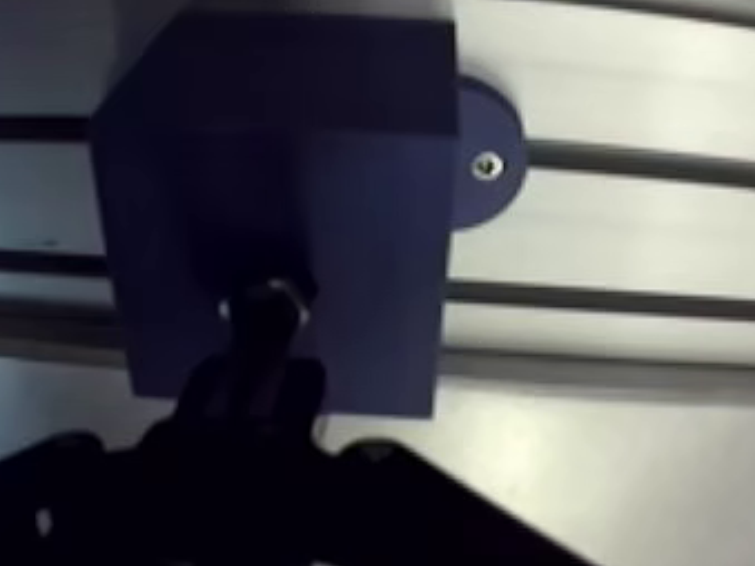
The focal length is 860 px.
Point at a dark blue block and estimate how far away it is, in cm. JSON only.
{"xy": [275, 128], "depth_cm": 15.9}
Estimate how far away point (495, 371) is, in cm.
27.9
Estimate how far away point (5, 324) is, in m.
0.278
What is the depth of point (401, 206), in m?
0.167
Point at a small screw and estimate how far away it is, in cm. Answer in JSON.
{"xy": [486, 166], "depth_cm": 23.4}
